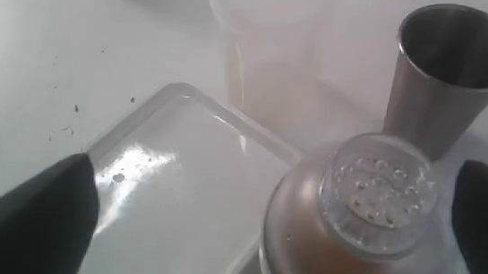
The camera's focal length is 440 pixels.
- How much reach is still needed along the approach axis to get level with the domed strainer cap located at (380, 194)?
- 0.044 m ahead.
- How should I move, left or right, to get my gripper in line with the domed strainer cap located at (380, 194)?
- My answer: right.
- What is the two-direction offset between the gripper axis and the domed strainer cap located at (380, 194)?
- It's 0.041 m right and 0.026 m down in the gripper's frame.
